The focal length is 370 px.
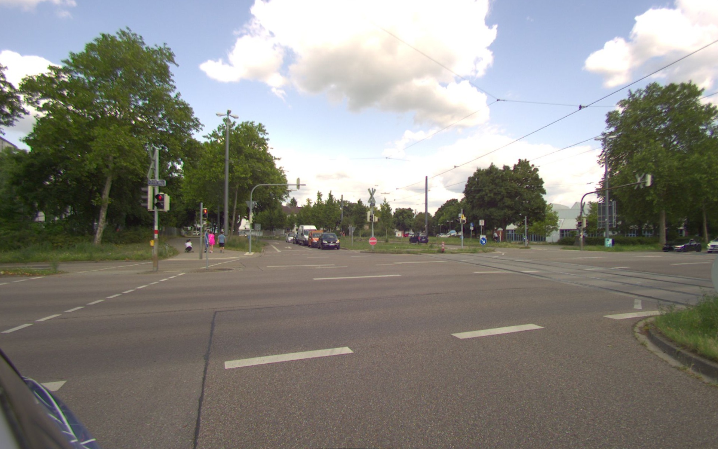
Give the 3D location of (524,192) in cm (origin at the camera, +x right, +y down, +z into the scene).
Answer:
(2507, -433, 5473)

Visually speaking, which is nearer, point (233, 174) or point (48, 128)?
point (48, 128)

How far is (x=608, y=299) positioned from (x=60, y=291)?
1265 cm

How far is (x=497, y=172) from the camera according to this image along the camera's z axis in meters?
56.8

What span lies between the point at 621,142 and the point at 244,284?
4698 cm

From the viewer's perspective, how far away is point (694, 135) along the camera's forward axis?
40285 millimetres

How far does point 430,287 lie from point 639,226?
68249 millimetres

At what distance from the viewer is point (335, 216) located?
1903 inches

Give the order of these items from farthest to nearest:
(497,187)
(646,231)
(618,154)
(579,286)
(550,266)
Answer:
(646,231), (497,187), (618,154), (550,266), (579,286)

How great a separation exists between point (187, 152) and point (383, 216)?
32505mm

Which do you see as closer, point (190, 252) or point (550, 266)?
point (550, 266)

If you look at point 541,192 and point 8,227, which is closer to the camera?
point 8,227

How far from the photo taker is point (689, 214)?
52236 mm

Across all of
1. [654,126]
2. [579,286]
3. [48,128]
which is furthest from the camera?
[654,126]

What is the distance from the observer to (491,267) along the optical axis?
16156mm

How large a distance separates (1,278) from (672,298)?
59.4 feet

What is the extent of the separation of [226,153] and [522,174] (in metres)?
43.4

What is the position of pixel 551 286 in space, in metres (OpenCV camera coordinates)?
(5.14, 1.60, 9.72)

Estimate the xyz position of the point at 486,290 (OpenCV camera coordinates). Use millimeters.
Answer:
(3209, 1573, 8995)

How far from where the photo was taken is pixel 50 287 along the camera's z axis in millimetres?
9847

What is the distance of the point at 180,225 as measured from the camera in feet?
192

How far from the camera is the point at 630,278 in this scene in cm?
1202

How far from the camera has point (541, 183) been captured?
57.4 m
